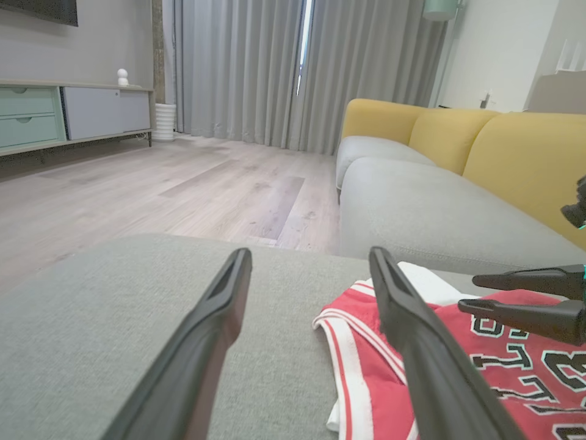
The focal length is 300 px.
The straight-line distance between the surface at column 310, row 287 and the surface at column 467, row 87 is 2.67 m.
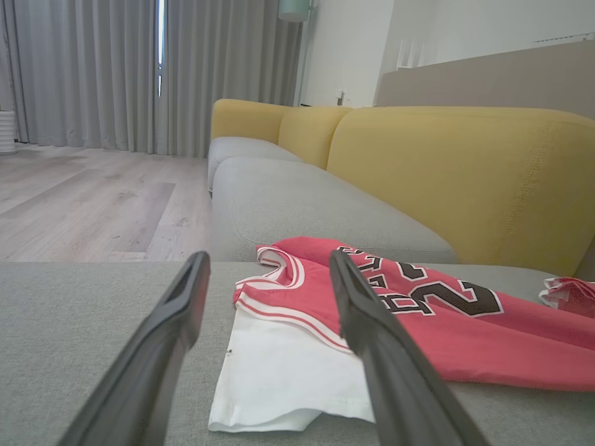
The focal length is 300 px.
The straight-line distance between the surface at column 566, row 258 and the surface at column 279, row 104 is 3.23 m.
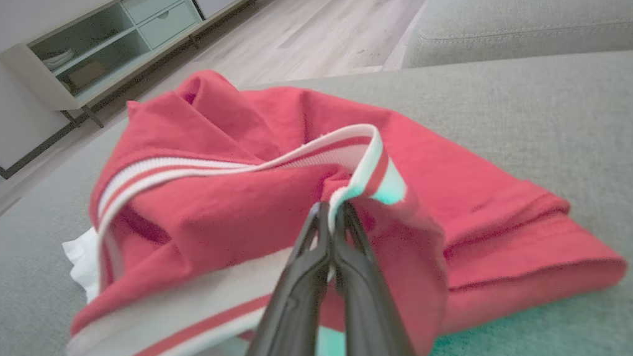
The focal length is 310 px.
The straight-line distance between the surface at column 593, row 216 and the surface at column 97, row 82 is 2.19 m.
